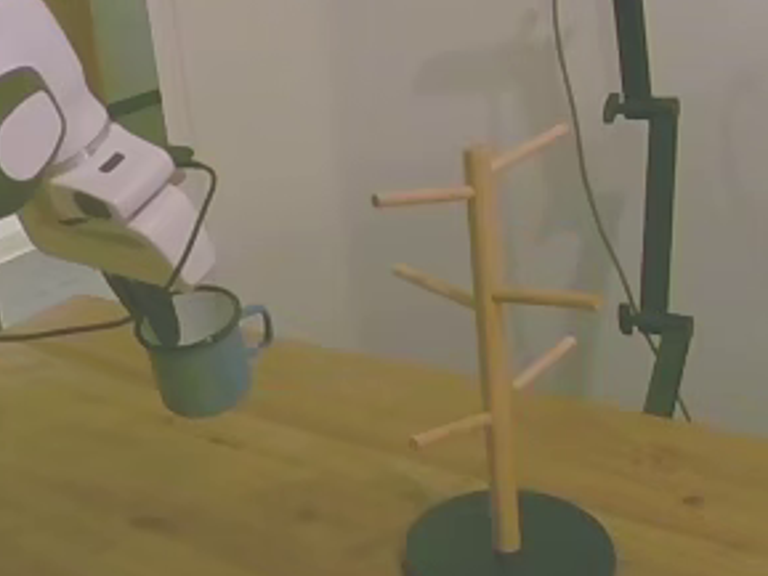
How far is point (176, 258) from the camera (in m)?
0.770
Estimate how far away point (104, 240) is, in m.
0.822
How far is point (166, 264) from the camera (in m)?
0.783
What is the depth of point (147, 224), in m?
0.758
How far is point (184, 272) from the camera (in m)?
0.776
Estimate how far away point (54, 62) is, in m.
0.742
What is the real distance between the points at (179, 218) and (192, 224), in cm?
1.3
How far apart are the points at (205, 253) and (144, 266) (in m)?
0.053
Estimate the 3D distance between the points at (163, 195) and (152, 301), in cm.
13.2
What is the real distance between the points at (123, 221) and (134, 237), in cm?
3.4
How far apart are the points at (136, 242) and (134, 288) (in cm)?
8.1
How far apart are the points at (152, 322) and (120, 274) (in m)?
0.054
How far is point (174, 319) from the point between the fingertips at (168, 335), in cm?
2.1
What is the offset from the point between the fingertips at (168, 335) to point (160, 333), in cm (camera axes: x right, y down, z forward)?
-0.5, -0.5, -2.1
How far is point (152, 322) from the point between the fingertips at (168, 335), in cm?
3.2
